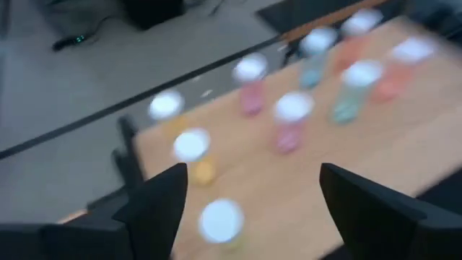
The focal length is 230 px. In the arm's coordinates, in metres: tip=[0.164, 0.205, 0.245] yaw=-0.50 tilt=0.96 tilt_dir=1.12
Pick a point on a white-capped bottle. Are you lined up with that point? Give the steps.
White-capped bottle: pixel (318, 42)
Spot straight below the gripper: (253, 228)
Error right in the image ≈ 0.072 m
Error up in the image ≈ 0.160 m
Image right, in the arm's axes = (cos(yaw), sin(yaw)) = (cos(-0.50), sin(-0.50)) = (0.878, -0.479)
Image up, in the arm's axes = (-sin(yaw), cos(yaw)) = (0.479, 0.878)
Move = error right × image right + error up × image up = 0.072 × (0.878, -0.479) + 0.160 × (0.479, 0.878) = (0.140, 0.106) m
New position = tip + move = (0.164, 0.205) + (0.140, 0.106) = (0.304, 0.311) m
Length of the move = √(0.140² + 0.106²) = 0.176 m
Lined up (within 0.02 m)? 0.176 ≥ 0.02, so no
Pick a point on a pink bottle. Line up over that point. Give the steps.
Pink bottle: pixel (294, 105)
Spot straight below the gripper: (253, 228)
Error right in the image ≈ 0.036 m
Error up in the image ≈ 0.081 m
Image right, in the arm's axes = (cos(yaw), sin(yaw)) = (cos(-0.50), sin(-0.50)) = (0.878, -0.479)
Image up, in the arm's axes = (-sin(yaw), cos(yaw)) = (0.479, 0.878)
Move = error right × image right + error up × image up = 0.036 × (0.878, -0.479) + 0.081 × (0.479, 0.878) = (0.070, 0.054) m
New position = tip + move = (0.164, 0.205) + (0.070, 0.054) = (0.234, 0.259) m
Length of the move = √(0.070² + 0.054²) = 0.088 m
Lined up before moving (within 0.02 m)? 0.088 ≥ 0.02, so no
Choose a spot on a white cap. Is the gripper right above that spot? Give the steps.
White cap: pixel (221, 216)
Spot straight below the gripper: (253, 228)
Error right in the image ≈ -0.021 m
Error up in the image ≈ -0.005 m, ignoring height (the point only appears above the landing spot because of the viewpoint)
Image right, in the arm's axes = (cos(yaw), sin(yaw)) = (cos(-0.50), sin(-0.50)) = (0.878, -0.479)
Image up, in the arm's axes = (-sin(yaw), cos(yaw)) = (0.479, 0.878)
Move = error right × image right + error up × image up = -0.021 × (0.878, -0.479) + (-0.005) × (0.479, 0.878) = (-0.021, 0.006) m
New position = tip + move = (0.164, 0.205) + (-0.021, 0.006) = (0.143, 0.211) m
Length of the move = √((-0.021)² + 0.006²) = 0.022 m
Lined up (within 0.02 m)? 0.022 ≥ 0.02, so no
